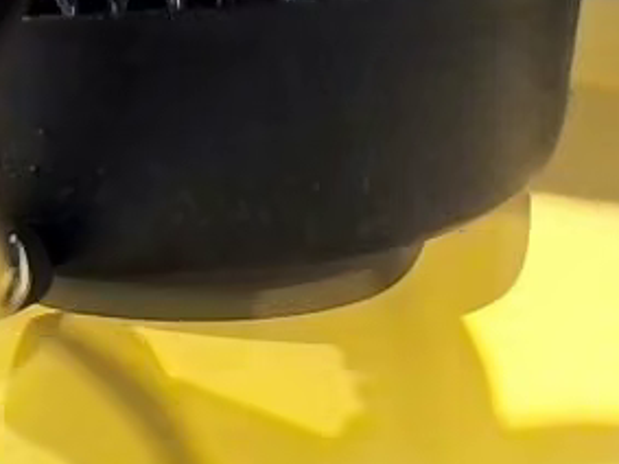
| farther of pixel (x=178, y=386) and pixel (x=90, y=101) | pixel (x=178, y=386) |
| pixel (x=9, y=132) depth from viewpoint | 4 inches |
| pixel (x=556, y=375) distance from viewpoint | 7 inches |
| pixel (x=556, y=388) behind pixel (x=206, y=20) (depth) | 3 inches |
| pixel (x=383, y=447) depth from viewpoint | 7 inches |
